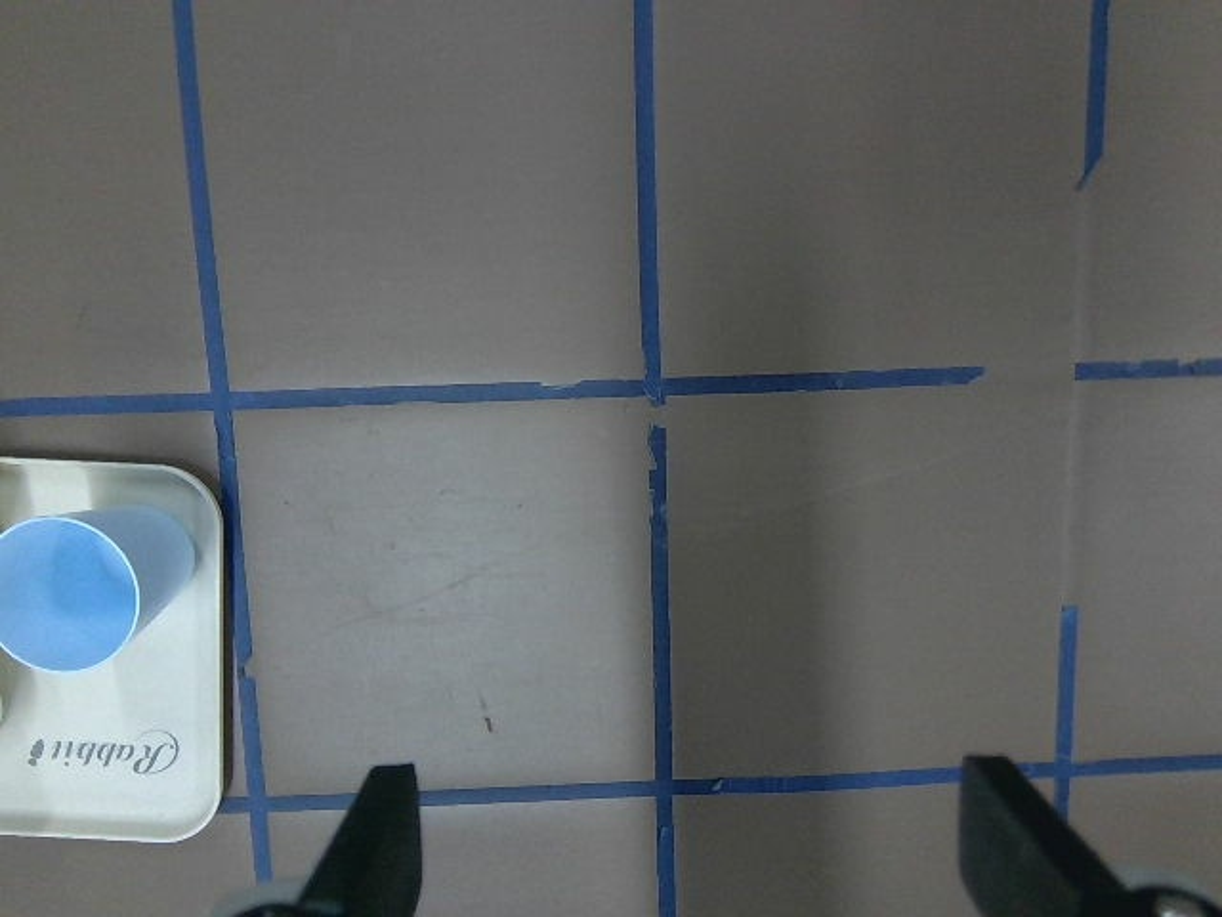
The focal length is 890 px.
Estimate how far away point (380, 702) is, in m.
0.520
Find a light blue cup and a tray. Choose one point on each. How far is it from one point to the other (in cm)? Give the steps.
Light blue cup: at (86, 577), depth ≈ 48.7 cm
Tray: at (111, 749), depth ≈ 51.8 cm
Gap across the image ≈ 10.5 cm
Depth gap = 51.8 - 48.7 = 3.1 cm
Distance = sqrt(gap across the image^2 + depth gap^2) = sqrt(10.5^2 + 3.1^2) = 10.9 cm
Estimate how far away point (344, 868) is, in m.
0.115
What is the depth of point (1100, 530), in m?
0.515
